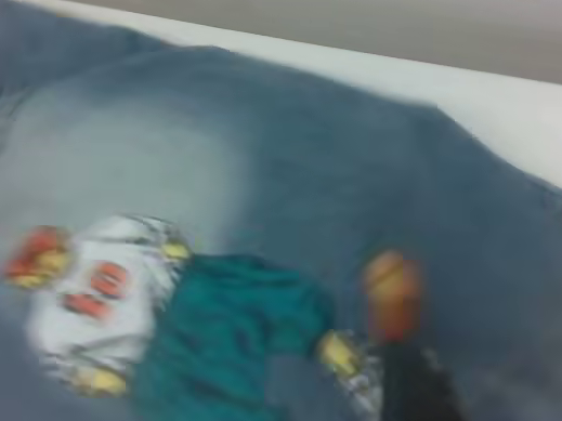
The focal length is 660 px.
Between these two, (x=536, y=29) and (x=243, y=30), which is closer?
(x=536, y=29)

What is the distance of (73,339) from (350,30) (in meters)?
0.269

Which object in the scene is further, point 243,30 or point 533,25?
point 243,30

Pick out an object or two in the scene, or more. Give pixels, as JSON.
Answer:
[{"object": "leg fabric", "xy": [275, 154]}]

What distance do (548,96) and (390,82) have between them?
7.2 cm

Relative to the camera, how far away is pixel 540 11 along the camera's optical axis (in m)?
0.334

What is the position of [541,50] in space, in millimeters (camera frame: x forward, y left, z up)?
(353, -136, 84)

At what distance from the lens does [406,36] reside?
391 mm

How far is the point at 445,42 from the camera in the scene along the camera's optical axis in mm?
381

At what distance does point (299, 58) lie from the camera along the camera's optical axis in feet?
1.176

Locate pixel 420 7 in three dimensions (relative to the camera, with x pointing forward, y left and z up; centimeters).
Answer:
(36.9, -7.7, 11.3)

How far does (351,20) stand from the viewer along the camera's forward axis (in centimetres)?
40.1

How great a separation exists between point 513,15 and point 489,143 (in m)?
0.091

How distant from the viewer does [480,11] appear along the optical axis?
352mm

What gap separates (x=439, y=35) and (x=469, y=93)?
0.085m

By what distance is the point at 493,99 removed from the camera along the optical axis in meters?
0.302

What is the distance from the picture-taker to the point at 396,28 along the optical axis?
39.0 cm
